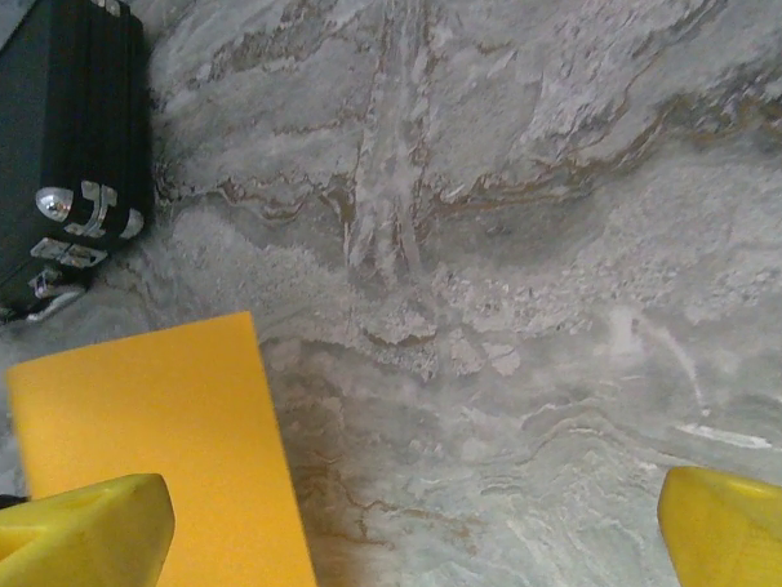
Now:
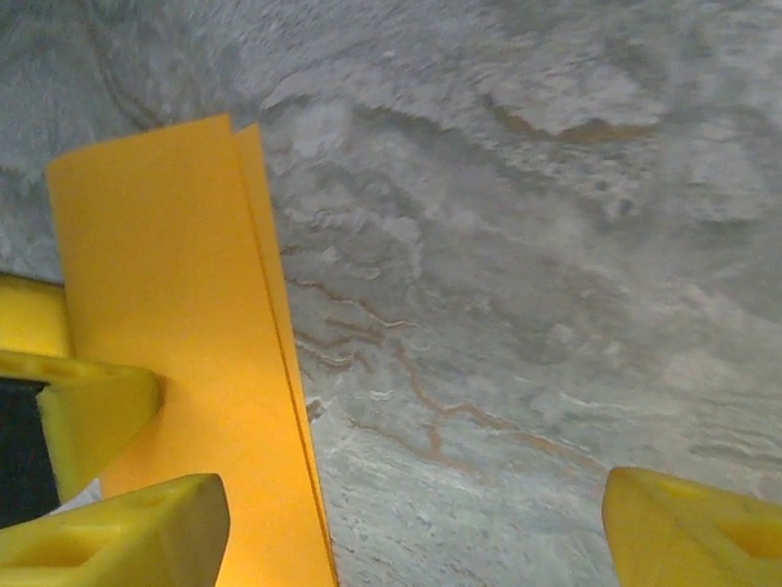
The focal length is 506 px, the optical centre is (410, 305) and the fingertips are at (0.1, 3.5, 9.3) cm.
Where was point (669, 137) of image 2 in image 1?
[440, 339]
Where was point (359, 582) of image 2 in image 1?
out of view
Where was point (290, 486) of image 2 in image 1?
[287, 576]
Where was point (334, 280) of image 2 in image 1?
[299, 441]
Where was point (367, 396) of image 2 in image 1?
[322, 512]
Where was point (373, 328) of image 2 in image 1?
[322, 465]
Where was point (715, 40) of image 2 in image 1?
[448, 297]
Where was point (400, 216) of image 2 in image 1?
[330, 396]
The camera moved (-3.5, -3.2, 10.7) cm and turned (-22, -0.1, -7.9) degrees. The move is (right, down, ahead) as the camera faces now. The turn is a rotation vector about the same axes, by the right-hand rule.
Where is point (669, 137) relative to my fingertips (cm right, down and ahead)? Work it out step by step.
Same point in image 1: (440, 339)
Lens distortion: small
Without the rotation = (440, 339) rotated by (22, 0.1, 7.9) degrees = (451, 144)
Shift in x = 451 - 669 = -218 px
Pixels from centre = 451 - 410 = 41 px
Depth = (focal length * move right - pixels from centre * move ahead) / shift = (506 * (-3.5) - 41 * 10.7) / (-218) = (-1771 - 438.7) / (-218) = -2209.7 / (-218) = 10.1 cm
Right of the camera = (x - centre x) * depth / focal length = (669 - 410) * 10.1 / 506 = 5.2 cm
Down from the camera = (y - centre y) * depth / focal length = (137 - 305) * 10.1 / 506 = -3.4 cm
From the fingertips = (right, down, depth) - fingertips = (5.2, -3.4, 10.1) - (0.1, 3.5, 9.3) = (5.1, -6.9, 0.8) cm
If I closed now, would that point be between the fingertips? no
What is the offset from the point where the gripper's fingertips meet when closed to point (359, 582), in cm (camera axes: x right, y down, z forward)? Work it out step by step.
Same point in image 1: out of view, so can't triangulate
Depth by eye ≈ 16.3 cm
Right of the camera = (x - centre x) * depth / focal length = (359 - 410) * 16.3 / 506 = -1.6 cm
Down from the camera = (y - centre y) * depth / focal length = (582 - 305) * 16.3 / 506 = 8.9 cm
From the fingertips = (right, down, depth) - fingertips = (-1.6, 8.9, 16.3) - (0.1, 3.5, 9.3) = (-1.7, 5.4, 7.0) cm
If I closed now, would that point be between the fingertips? no
